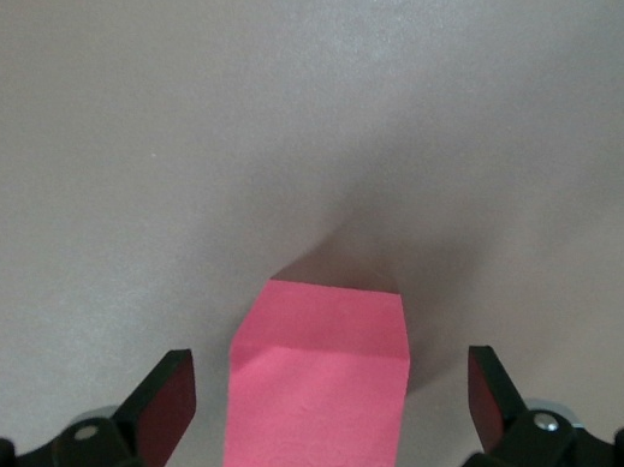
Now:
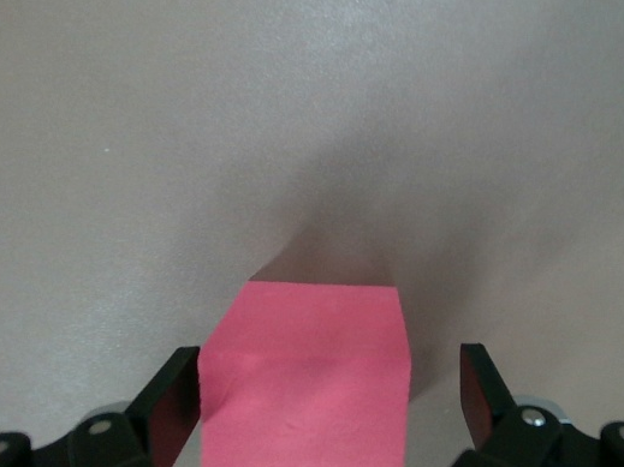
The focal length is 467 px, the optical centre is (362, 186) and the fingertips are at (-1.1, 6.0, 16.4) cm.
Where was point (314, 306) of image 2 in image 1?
[328, 307]
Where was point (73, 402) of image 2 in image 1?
[107, 374]
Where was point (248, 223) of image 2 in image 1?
[272, 227]
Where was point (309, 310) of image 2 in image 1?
[324, 310]
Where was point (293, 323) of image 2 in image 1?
[311, 321]
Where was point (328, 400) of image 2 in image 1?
[337, 389]
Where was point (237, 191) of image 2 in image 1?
[264, 197]
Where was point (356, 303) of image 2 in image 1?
[365, 305]
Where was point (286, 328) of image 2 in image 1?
[305, 324]
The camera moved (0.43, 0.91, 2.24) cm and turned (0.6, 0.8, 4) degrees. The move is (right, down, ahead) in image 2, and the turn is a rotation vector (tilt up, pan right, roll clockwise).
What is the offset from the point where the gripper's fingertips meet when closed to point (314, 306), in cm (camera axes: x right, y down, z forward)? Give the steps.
Match in image 1: (328, 307)
Lens distortion: small
Without the rotation = (328, 307) rotated by (-0.6, -0.8, -4) degrees = (330, 315)
Disparity in x = 330 - 314 = 16 px
Pixels from centre = 330 - 362 = -32 px
Depth = (focal length × move right - pixels from centre × move ahead) / disparity = (467 × 0.43 - (-32) × 2.24) / 16 = (200.81 - (-71.68)) / 16 = 272.49 / 16 = 17.0 cm
Right of the camera = (x - centre x) × depth / focal length = (314 - 362) × 17.0 / 467 = -1.7 cm
Down from the camera = (y - centre y) × depth / focal length = (306 - 186) × 17.0 / 467 = 4.4 cm
Offset = (right, down, depth) - fingertips = (-1.7, 4.4, 17.0) - (-1.1, 6.0, 16.4) = (-0.6, -1.6, 0.6) cm
Would closing now pinch that exact spot? maybe
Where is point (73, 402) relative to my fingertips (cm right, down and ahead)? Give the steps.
Match in image 1: (107, 374)
Lens distortion: small
Without the rotation = (107, 374) rotated by (-0.6, -0.8, -4) degrees = (111, 399)
Disparity in x = 111 - 73 = 38 px
Pixels from centre = 111 - 362 = -251 px
Depth = (focal length × move right - pixels from centre × move ahead) / disparity = (467 × 0.43 - (-251) × 2.24) / 38 = (200.81 - (-562.24)) / 38 = 763.05 / 38 = 20.1 cm
Right of the camera ≈ -12.6 cm
Down from the camera ≈ 9.4 cm
Offset = (right, down, depth) - fingertips = (-12.6, 9.4, 20.1) - (-1.1, 6.0, 16.4) = (-11.5, 3.4, 3.7) cm
Would closing now pinch that exact spot? no
